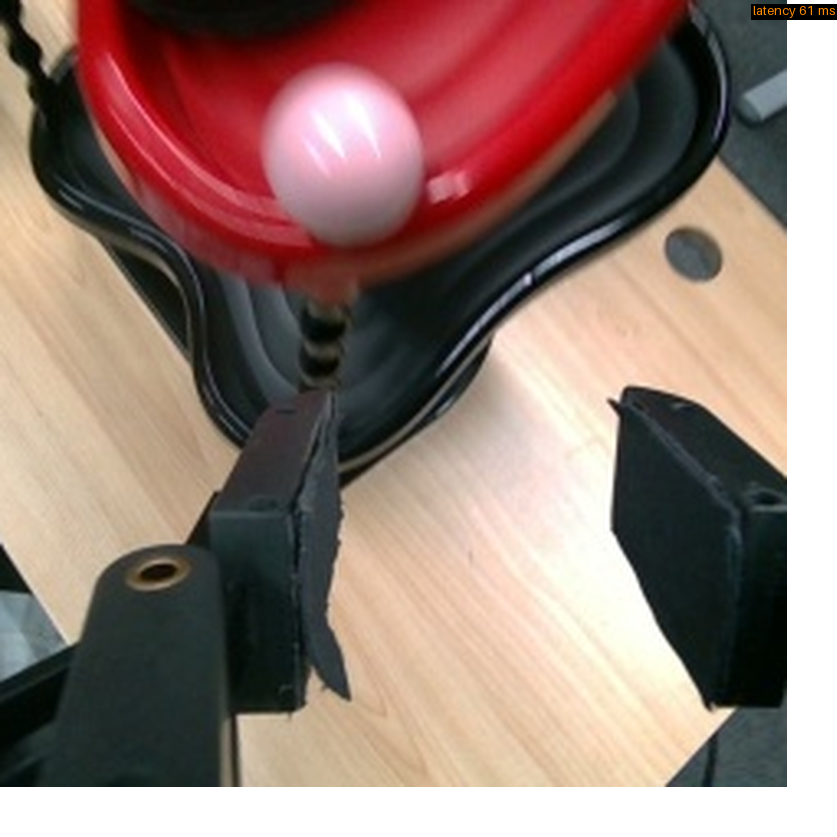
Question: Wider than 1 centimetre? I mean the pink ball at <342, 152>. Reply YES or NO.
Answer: YES

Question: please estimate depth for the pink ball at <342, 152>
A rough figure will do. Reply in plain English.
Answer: Estimated at 13 centimetres.

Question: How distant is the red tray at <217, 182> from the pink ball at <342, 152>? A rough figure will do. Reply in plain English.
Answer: About 4 centimetres.

